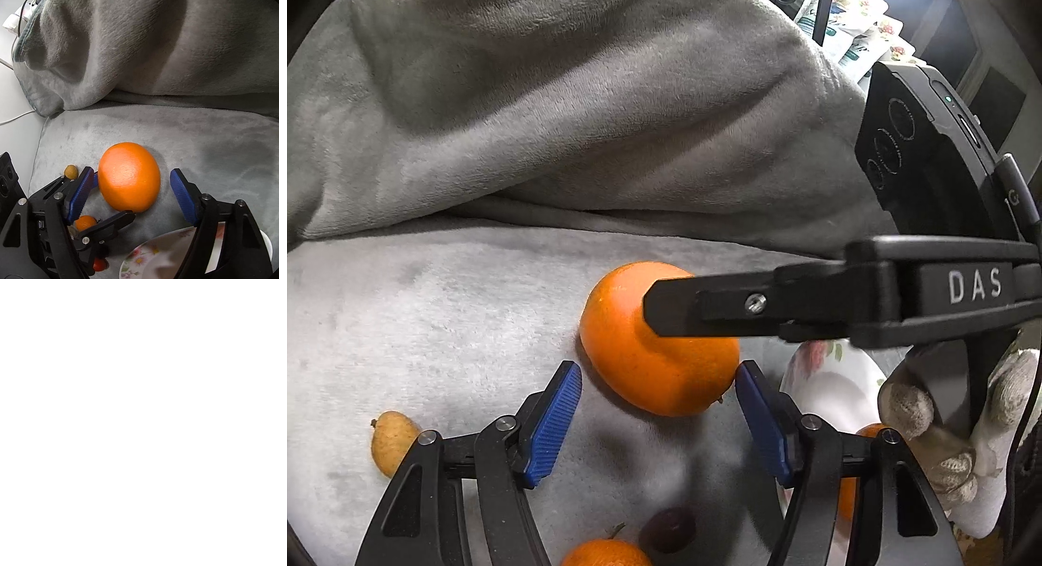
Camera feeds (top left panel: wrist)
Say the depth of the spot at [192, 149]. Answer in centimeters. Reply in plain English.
From where the picture was taken, the spot at [192, 149] is about 14.0cm away.
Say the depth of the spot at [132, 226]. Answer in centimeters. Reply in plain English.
From where the picture was taken, the spot at [132, 226] is about 14.3cm away.
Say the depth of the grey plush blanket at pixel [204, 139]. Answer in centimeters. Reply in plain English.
From where the picture was taken, the grey plush blanket at pixel [204, 139] is about 13.7cm away.
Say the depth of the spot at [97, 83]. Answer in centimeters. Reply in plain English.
From where the picture was taken, the spot at [97, 83] is about 14.3cm away.
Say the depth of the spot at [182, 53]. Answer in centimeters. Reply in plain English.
From where the picture was taken, the spot at [182, 53] is about 7.8cm away.
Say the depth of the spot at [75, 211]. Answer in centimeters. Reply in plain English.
From where the picture was taken, the spot at [75, 211] is about 6.9cm away.
